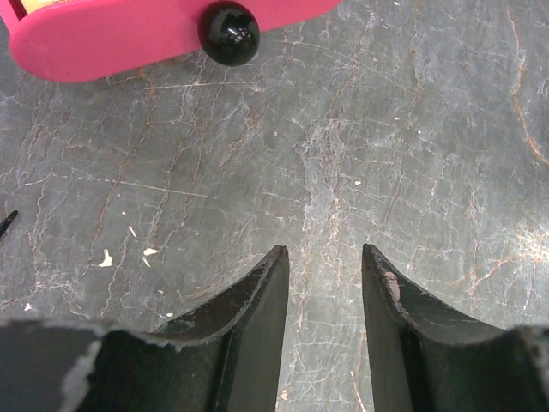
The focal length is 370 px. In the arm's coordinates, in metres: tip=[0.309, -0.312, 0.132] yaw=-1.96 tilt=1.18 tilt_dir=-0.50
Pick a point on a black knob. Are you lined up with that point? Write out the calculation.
Black knob: pixel (228, 30)
Going straight down, the gripper lands at: (280, 279)
Error right in the picture ≈ -0.045 m
Error up in the picture ≈ 0.107 m
Picture right, in the arm's axes = (cos(yaw), sin(yaw)) = (cos(-1.96), sin(-1.96)) = (-0.379, -0.925)
Picture up, in the arm's axes = (-sin(yaw), cos(yaw)) = (0.925, -0.379)
Move = error right × picture right + error up × picture up = -0.045 × (-0.379, -0.925) + 0.107 × (0.925, -0.379) = (0.116, 0.001) m
Goal = tip + move = (0.309, -0.312) + (0.116, 0.001) = (0.425, -0.311) m
Length of the move = √(0.116² + 0.001²) = 0.116 m
Lined up (within 0.02 m)? 0.116 ≥ 0.02, so no
